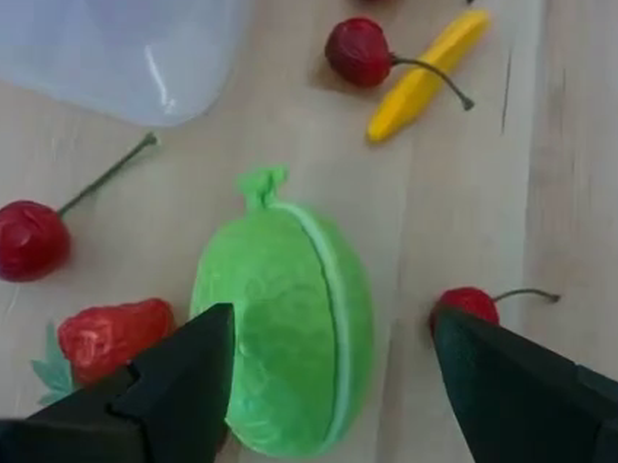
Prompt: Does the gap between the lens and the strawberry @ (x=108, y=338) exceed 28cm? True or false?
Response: false

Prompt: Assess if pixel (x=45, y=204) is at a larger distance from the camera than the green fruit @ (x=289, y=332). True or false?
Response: true

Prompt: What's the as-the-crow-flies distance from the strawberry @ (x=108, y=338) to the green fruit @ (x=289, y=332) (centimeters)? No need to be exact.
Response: 5cm

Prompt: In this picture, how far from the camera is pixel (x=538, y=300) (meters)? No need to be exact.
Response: 0.17m

